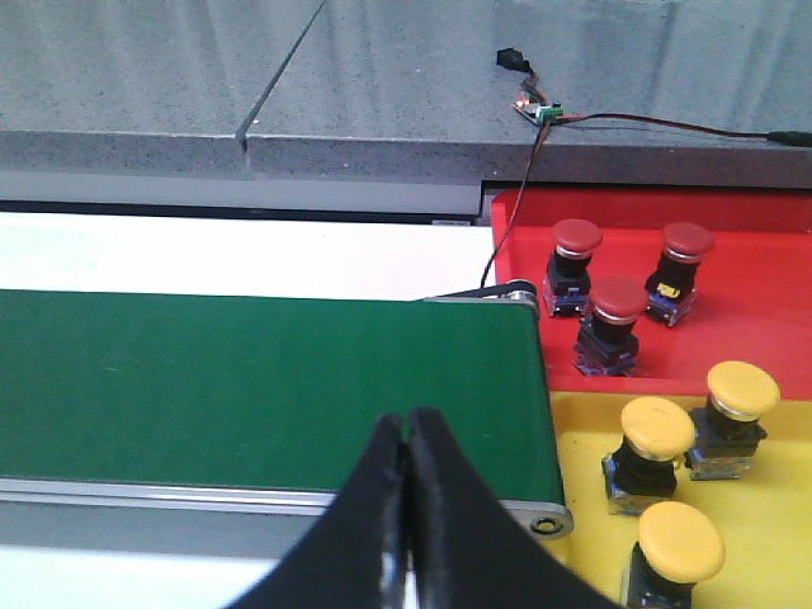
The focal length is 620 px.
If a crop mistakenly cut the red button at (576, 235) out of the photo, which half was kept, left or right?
left

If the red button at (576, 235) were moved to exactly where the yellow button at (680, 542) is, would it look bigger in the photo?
yes

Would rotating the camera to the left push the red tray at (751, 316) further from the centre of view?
yes

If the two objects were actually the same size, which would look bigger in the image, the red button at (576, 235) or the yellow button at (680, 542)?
the yellow button

